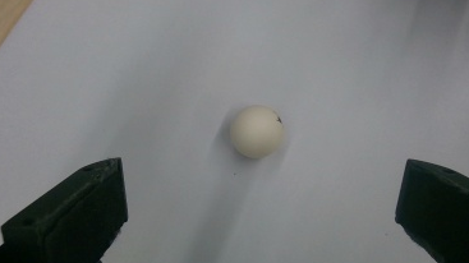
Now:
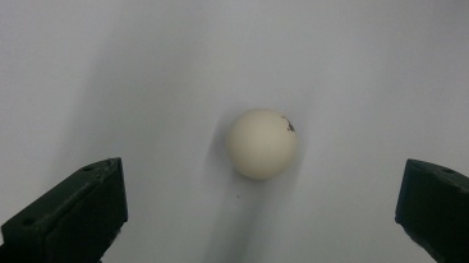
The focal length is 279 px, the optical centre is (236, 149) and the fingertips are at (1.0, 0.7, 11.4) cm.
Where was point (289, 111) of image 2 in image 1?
[280, 107]
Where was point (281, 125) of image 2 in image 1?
[272, 118]
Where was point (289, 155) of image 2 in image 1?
[276, 139]
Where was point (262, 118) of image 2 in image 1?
[257, 112]
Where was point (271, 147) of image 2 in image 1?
[263, 131]
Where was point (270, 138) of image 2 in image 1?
[262, 127]
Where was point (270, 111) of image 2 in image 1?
[264, 107]
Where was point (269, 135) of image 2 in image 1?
[261, 126]
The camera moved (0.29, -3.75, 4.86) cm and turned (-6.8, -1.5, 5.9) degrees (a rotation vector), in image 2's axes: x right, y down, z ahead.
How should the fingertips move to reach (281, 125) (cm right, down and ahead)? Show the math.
Match in image 1: (272, 118)
Lens distortion: small
With the camera's turn undone = (272, 118) rotated by (6.8, 1.5, -5.9) degrees = (275, 80)
Shift in y = 80 - 125 = -45 px
Pixels from centre = 80 - 149 = -69 px
Depth = (focal length * move down - pixels from centre * move ahead) / shift = (279 * (-3.75) - (-69) * 4.86) / (-45) = (-1046.25 - (-335.34)) / (-45) = -710.91 / (-45) = 15.8 cm
Right of the camera = (x - centre x) * depth / focal length = (281 - 236) * 15.8 / 279 = 2.5 cm
Down from the camera = (y - centre y) * depth / focal length = (125 - 149) * 15.8 / 279 = -1.4 cm
Offset = (right, down, depth) - fingertips = (2.5, -1.4, 15.8) - (1.0, 0.7, 11.4) = (1.5, -2.1, 4.4) cm
Would the fingertips close on that exact spot? no
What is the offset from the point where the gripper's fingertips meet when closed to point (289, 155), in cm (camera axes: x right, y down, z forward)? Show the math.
Match in image 1: (276, 139)
Lens distortion: small
With the camera's turn undone = (276, 139) rotated by (6.8, 1.5, -5.9) degrees = (281, 101)
Shift in y = 101 - 155 = -54 px
Pixels from centre = 101 - 149 = -48 px
Depth = (focal length * move down - pixels from centre * move ahead) / shift = (279 * (-3.75) - (-48) * 4.86) / (-54) = (-1046.25 - (-233.28)) / (-54) = -812.97 / (-54) = 15.1 cm
Right of the camera = (x - centre x) * depth / focal length = (289 - 236) * 15.1 / 279 = 2.9 cm
Down from the camera = (y - centre y) * depth / focal length = (155 - 149) * 15.1 / 279 = 0.3 cm
Offset = (right, down, depth) - fingertips = (2.9, 0.3, 15.1) - (1.0, 0.7, 11.4) = (1.9, -0.4, 3.7) cm
Would the fingertips close on that exact spot? no
